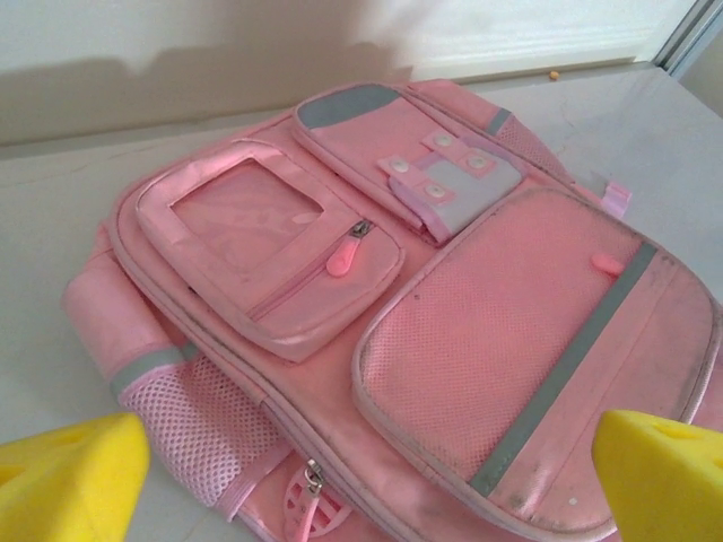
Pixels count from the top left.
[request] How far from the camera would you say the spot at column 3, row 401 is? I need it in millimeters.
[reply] 270 millimeters.
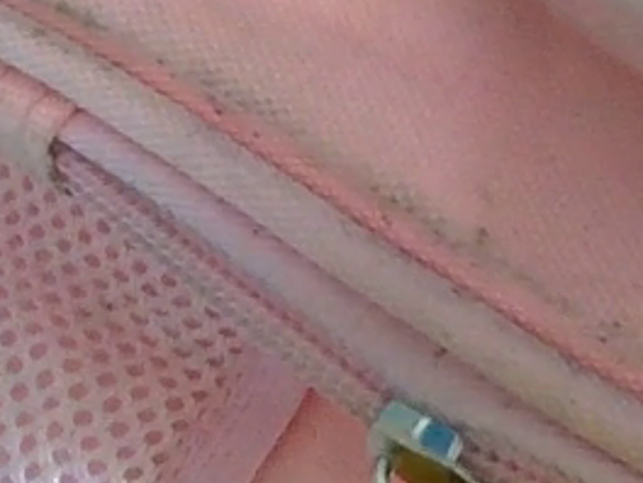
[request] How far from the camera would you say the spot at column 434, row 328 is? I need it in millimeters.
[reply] 82 millimeters.
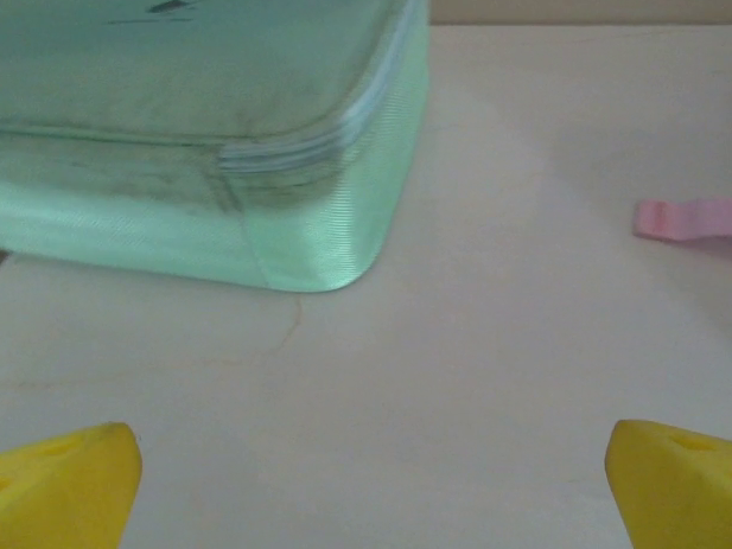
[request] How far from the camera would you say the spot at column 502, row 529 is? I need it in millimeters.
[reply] 164 millimeters.
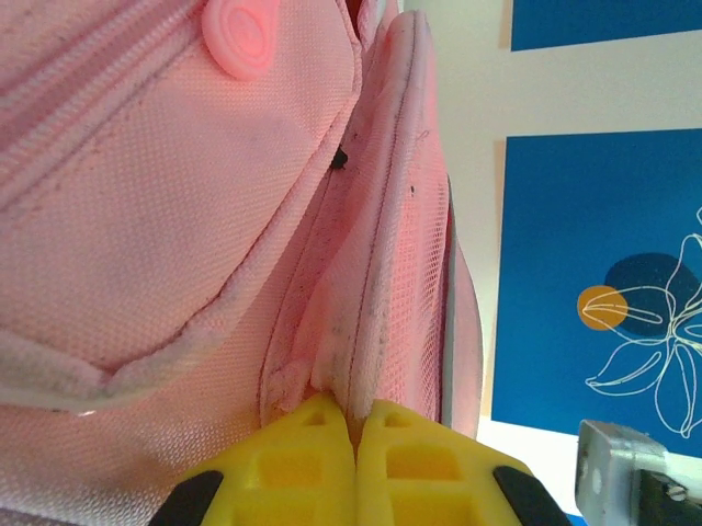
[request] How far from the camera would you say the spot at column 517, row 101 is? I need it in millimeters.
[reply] 573 millimeters.
